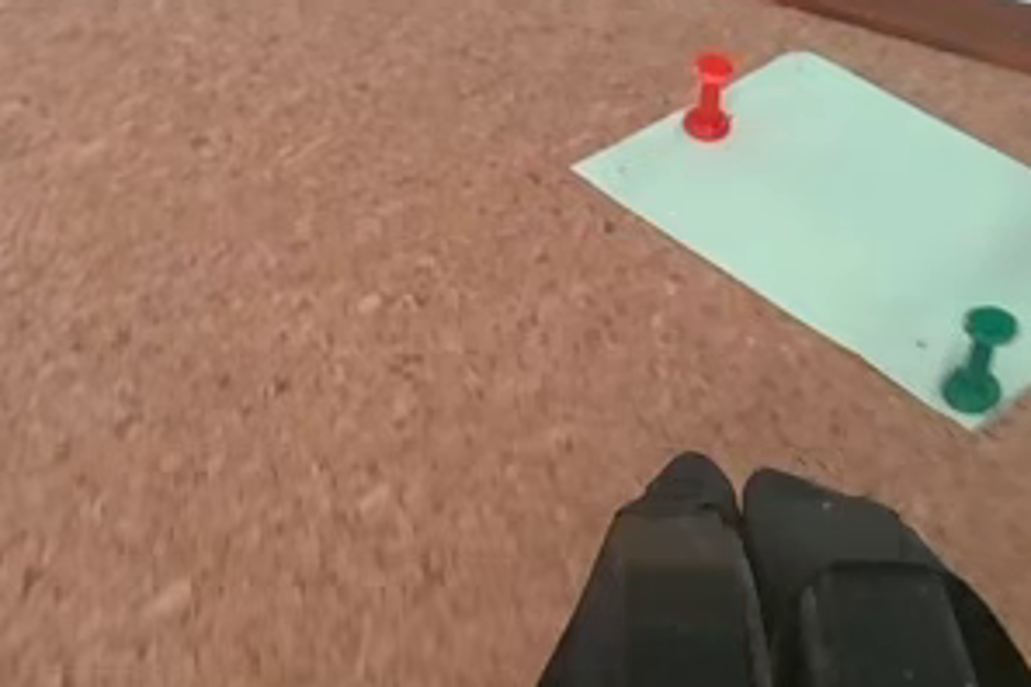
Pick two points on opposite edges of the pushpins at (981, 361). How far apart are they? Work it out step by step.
True size: about 1.4 cm
Opposite edges: (962, 414), (1001, 310)
Apparent size = sqrt((1001 - 962)^2 + (414 - 310)^2) = 111 px
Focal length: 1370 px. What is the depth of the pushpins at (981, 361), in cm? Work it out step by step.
Depth = focal length * true size / apparent size = 1370 * 1.4 / 111 = 17.3 cm
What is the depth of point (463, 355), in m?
0.17
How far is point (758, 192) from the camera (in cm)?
19.7
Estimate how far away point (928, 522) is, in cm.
15.2
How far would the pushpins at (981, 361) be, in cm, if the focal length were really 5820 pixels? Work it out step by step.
Depth = focal length * true size / apparent size = 5820 * 1.4 / 111 = 73.4 cm
